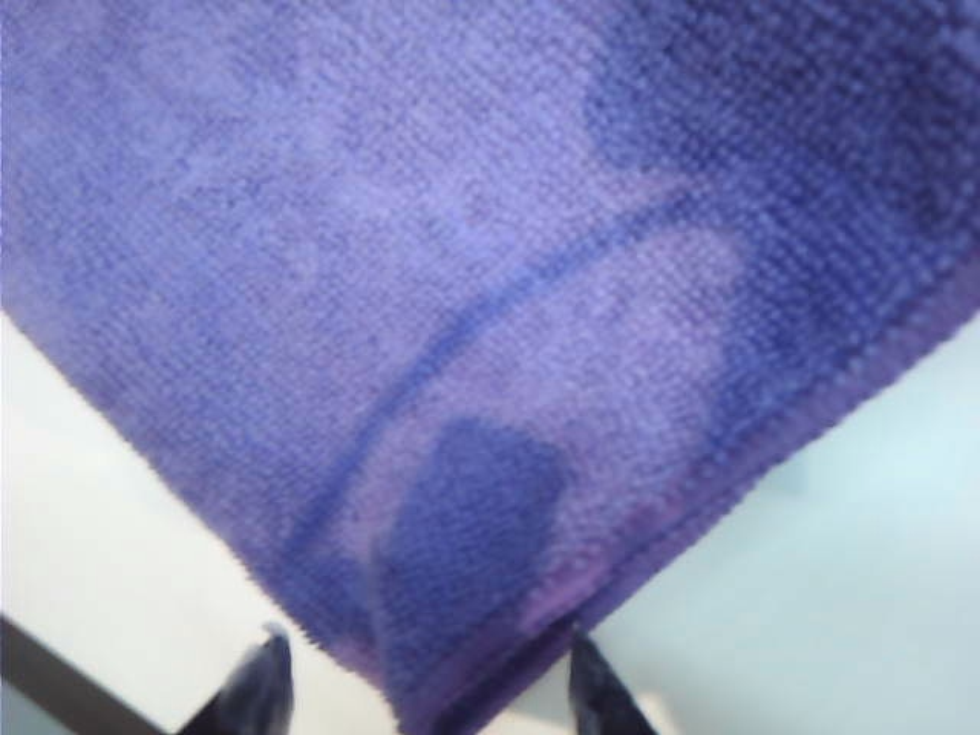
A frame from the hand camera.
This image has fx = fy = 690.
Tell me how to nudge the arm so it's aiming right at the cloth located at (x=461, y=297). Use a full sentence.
For a straight-on approach to the cloth, shift the end effector 0.1 inches to the right and 1.2 inches up.
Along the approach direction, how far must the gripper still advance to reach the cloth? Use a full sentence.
The cloth lies ahead of the gripper tips, along the gripper axis, by 1.7 inches.
